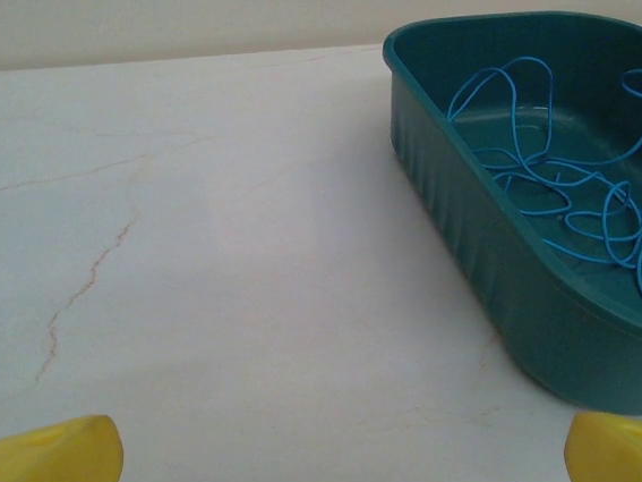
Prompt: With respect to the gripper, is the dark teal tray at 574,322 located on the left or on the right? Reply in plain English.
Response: The dark teal tray at 574,322 is positioned to the gripper's right.

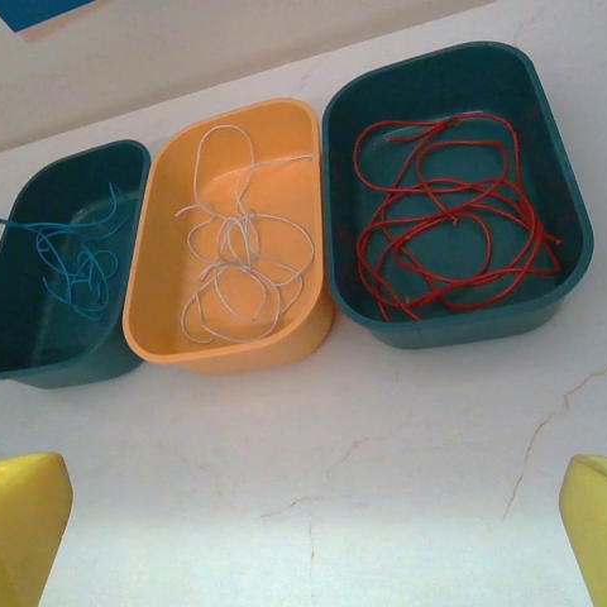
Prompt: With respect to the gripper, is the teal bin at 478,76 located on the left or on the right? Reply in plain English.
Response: The teal bin at 478,76 is positioned to the gripper's right.

